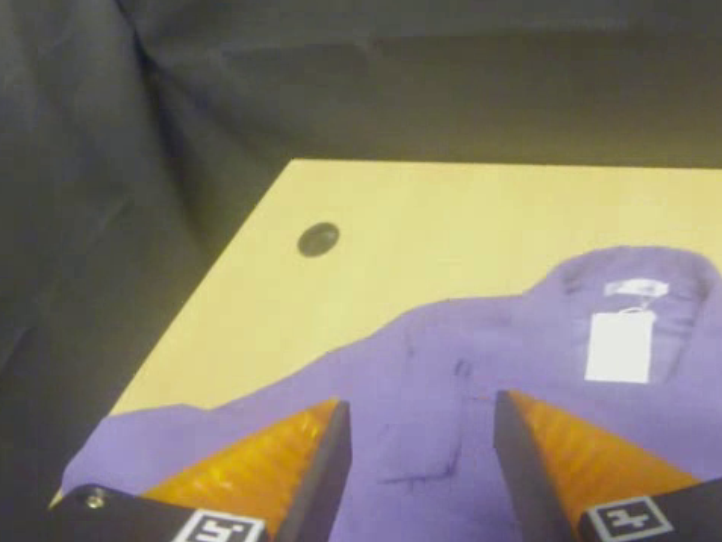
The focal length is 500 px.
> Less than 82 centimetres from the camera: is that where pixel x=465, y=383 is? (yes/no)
yes
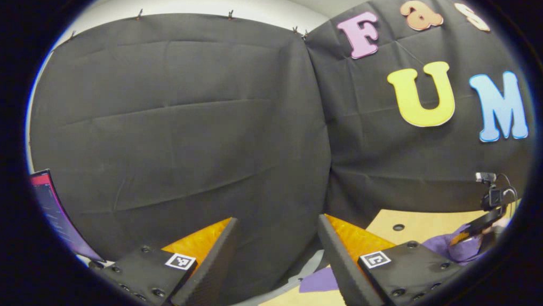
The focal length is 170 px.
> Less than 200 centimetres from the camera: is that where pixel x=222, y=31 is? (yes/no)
yes
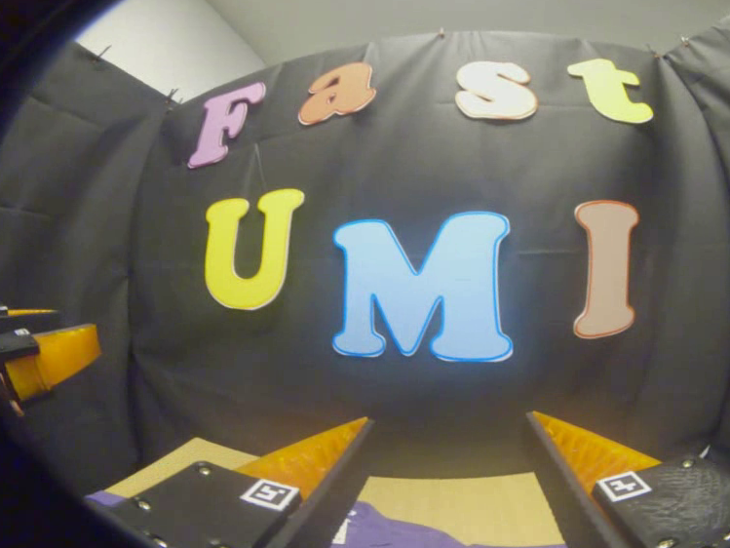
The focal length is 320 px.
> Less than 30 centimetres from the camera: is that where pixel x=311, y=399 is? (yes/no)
no
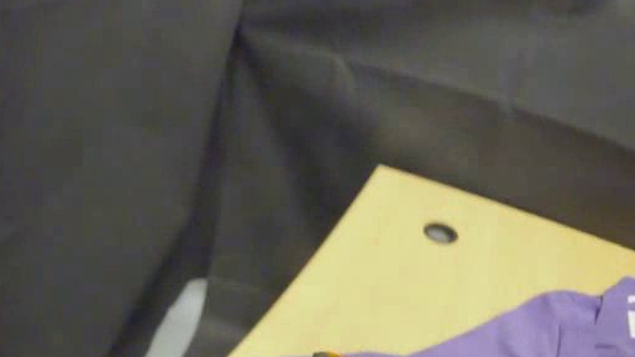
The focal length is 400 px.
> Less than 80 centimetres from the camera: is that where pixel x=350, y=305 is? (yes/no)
yes
